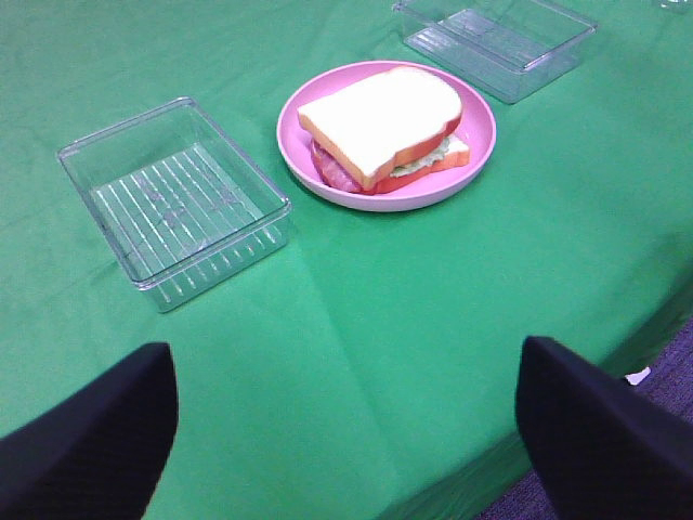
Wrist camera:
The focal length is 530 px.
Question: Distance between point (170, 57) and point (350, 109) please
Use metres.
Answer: A string stretched from point (170, 57) to point (350, 109) would measure 0.296 metres.

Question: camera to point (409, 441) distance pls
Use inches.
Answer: In camera coordinates, point (409, 441) has a depth of 13.9 inches.

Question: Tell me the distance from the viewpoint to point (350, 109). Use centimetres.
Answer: The estimated depth of point (350, 109) from the camera is 49.8 centimetres.

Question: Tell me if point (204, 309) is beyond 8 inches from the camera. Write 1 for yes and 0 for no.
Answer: 1

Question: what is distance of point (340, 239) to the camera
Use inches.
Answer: Along the camera's viewing axis, point (340, 239) is 18.3 inches out.

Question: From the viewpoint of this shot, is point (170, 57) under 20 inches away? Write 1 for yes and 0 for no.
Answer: 0

